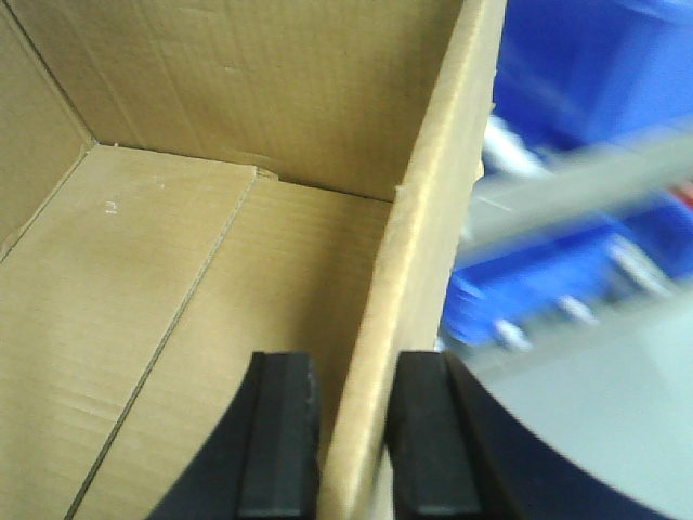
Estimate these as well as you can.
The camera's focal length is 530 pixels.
Farther one, the spot at (262,342) or the spot at (525,211)? the spot at (525,211)
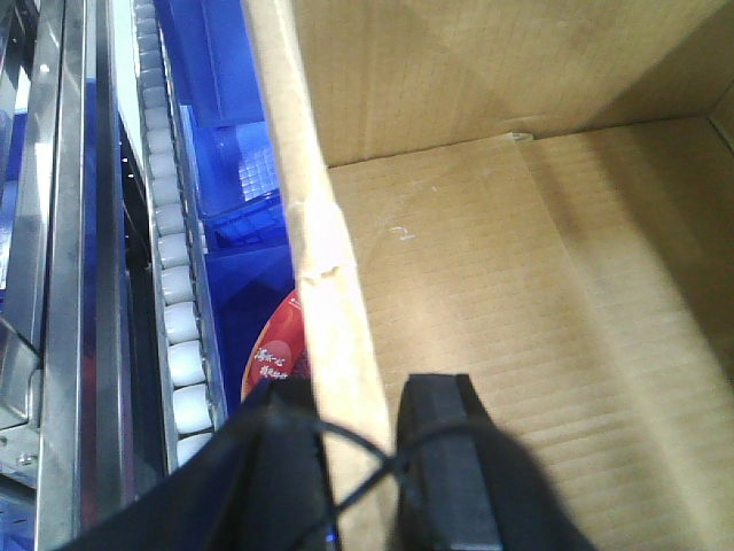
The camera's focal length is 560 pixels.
Farther one, the spot at (85,425) or the spot at (413,388)? the spot at (85,425)
